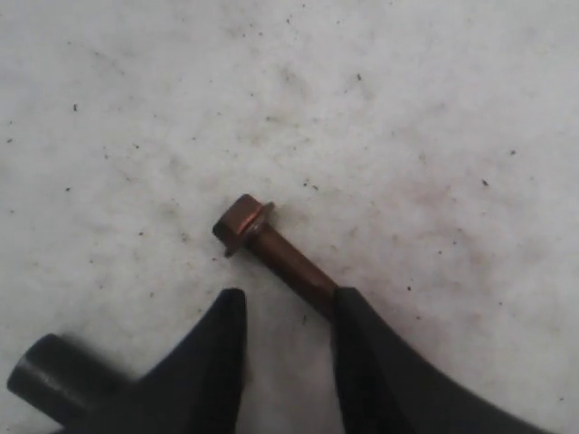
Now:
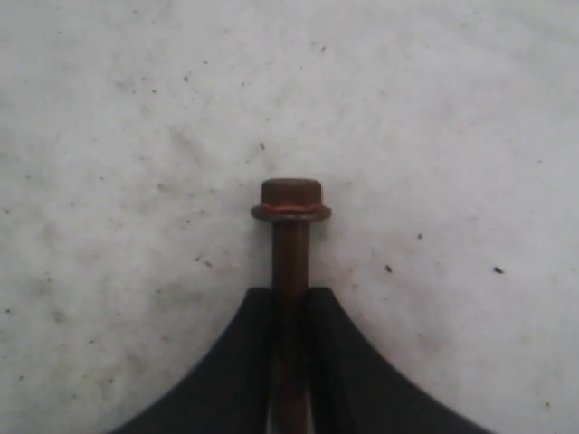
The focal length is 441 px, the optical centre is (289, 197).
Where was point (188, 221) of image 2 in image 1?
[295, 149]
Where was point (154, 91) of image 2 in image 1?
[260, 34]
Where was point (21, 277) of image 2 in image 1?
[151, 205]
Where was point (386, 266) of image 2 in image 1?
[482, 180]
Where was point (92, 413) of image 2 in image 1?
hidden
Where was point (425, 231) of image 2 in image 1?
[517, 146]
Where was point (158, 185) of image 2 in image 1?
[267, 118]
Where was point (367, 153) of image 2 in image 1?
[457, 76]
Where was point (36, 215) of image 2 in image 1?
[163, 150]
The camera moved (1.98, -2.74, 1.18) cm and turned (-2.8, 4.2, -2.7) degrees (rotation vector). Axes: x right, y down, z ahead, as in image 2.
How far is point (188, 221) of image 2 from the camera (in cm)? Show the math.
In image 1: (295, 149)
Lens distortion: small
With the camera's turn undone = (295, 149) rotated by (2.8, -4.2, 2.7) degrees = (265, 127)
Shift in y = 127 − 221 = -94 px
Pixels from centre = 127 − 197 = -70 px
Depth = (focal length × move down − pixels from centre × move ahead) ÷ shift = (441 × (-2.74) − (-70) × 1.18) ÷ (-94) = (-1208.34 − (-82.6)) ÷ (-94) = -1125.74 ÷ (-94) = 12.0 cm
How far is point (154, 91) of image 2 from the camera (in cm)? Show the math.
In image 1: (260, 34)
Lens distortion: small
With the camera's turn undone = (260, 34) rotated by (2.8, -4.2, 2.7) degrees = (235, 6)
Shift in y = 6 − 91 = -85 px
Pixels from centre = 6 − 197 = -191 px
Depth = (focal length × move down − pixels from centre × move ahead) ÷ shift = (441 × (-2.74) − (-191) × 1.18) ÷ (-85) = (-1208.34 − (-225.38)) ÷ (-85) = -982.96 ÷ (-85) = 11.6 cm
